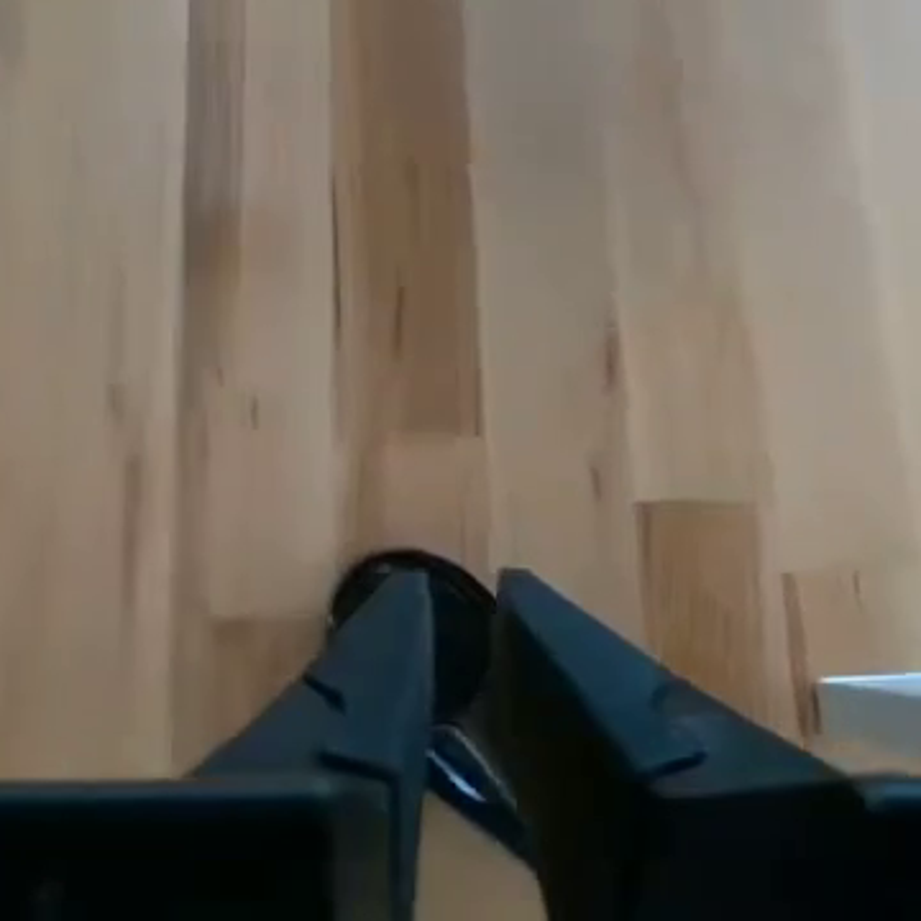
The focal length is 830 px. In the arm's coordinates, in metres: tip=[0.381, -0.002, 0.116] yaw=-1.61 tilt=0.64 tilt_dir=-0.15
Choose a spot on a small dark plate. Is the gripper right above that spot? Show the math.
Small dark plate: at (459, 640)
Going straight down, the gripper lands at: (392, 651)
Offset right in the image ≈ 0.018 m
Offset up in the image ≈ 0.003 m
Image right, in the arm's axes = (cos(yaw), sin(yaw)) = (cos(-1.61), sin(-1.61)) = (-0.039, -0.999)
Image up, in the arm's axes = (-sin(yaw), cos(yaw)) = (0.999, -0.039)
Move = offset right × image right + offset up × image up = 0.018 × (-0.039, -0.999) + 0.003 × (0.999, -0.039) = (0.002, -0.018) m
Goal = tip + move = (0.381, -0.002) + (0.002, -0.018) = (0.383, -0.020) m
Distance to move = √(0.002² + (-0.018)²) = 0.018 m
Lined up (within 0.02 m)? 0.018 < 0.02, so yes
